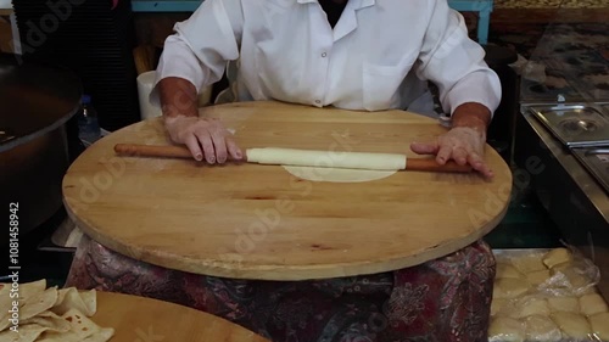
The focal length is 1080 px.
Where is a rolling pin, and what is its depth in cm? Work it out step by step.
Location: (305, 158)
Endpoints: (115, 149), (470, 166)
Apparent size = sqrt((470 - 115)**2 + (166 - 149)**2) = 355 px
Physical size ~ 66.9 cm
Depth = focal length * physical size / apparent size = 1080 * 66.9 / 355 = 203.5 cm
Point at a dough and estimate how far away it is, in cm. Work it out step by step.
Location: (327, 158)
Endpoints: (246, 153), (404, 162)
Apparent size = sqrt((404 - 246)**2 + (162 - 153)**2) = 158 px
Physical size ~ 29.8 cm
Depth = focal length * physical size / apparent size = 1080 * 29.8 / 158 = 203.7 cm
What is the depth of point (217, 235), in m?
1.81
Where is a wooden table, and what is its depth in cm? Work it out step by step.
Location: (281, 201)
Endpoints: (66, 197), (508, 201)
Apparent size = sqrt((508 - 66)**2 + (201 - 197)**2) = 442 px
Physical size ~ 77.7 cm
Depth = focal length * physical size / apparent size = 1080 * 77.7 / 442 = 189.9 cm
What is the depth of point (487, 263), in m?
1.91
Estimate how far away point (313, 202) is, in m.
1.91
